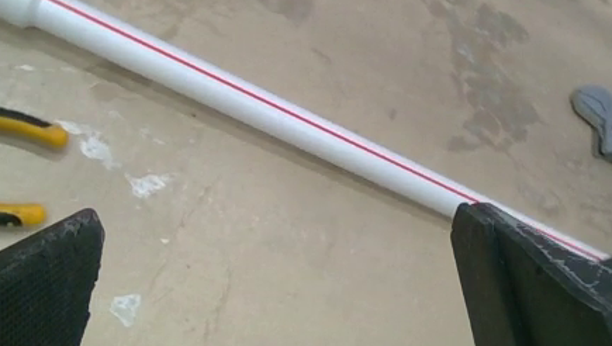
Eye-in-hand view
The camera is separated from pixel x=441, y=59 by 50.0cm.
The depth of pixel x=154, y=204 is 36.0cm.
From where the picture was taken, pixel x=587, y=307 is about 8.5cm away.
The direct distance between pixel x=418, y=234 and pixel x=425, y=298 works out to 4.5cm.
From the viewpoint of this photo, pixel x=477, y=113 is 50.1cm away.
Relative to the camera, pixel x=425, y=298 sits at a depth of 42.6cm.
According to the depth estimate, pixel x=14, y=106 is 33.9cm from the camera.
